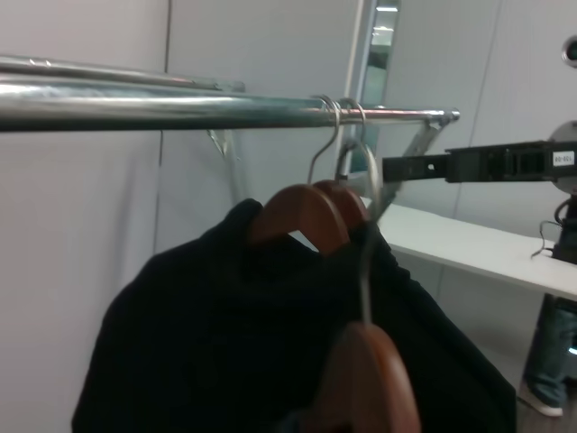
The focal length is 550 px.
> depth of pixel (554, 209)
[cm] Reply in plain English.
The camera is 206.2cm from pixel (554, 209).
> what depth is pixel (65, 315) at
[cm] Reply in plain English.
The depth is 112.5cm.
> depth of pixel (89, 50)
[cm] Reply in plain English.
Around 103.6cm.
> I need to know which is nearer the camera, pixel (222, 315) or pixel (328, 39). Reply in plain English.
Pixel (222, 315) is nearer.
> depth of pixel (246, 32)
[cm] Reply in plain English.
Looks like 113.6cm.
